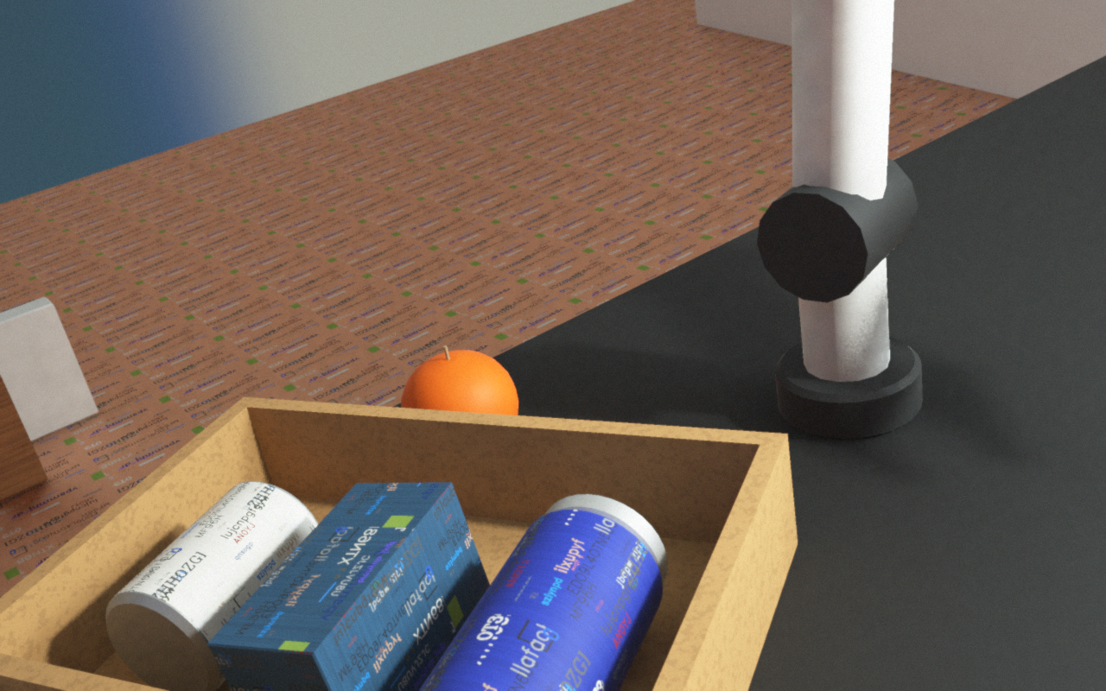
Question: For this image, determine the depth of the can at x=204, y=586. Report lengths in centimetres.
Answer: 57.3

Question: Give the 3D distance separating the box at x=360, y=597 and the can at x=204, y=586. Report lengths in centimetres.
Answer: 11.5

Question: Estimate how far from the lens the jar at x=562, y=605 is. Report lengths in centimetres.
Answer: 49.3

Question: Estimate the camera's range to the box at x=360, y=597. Report lengths in centimetres.
Answer: 50.8

Question: what's the real distance the jar at x=562, y=605 to the spot at x=325, y=239
Report lengths in centimetres.
Answer: 302.7

Question: Which one is more in the foreground, the spot at x=243, y=451 or the spot at x=866, y=146?
Answer: spot at x=866, y=146

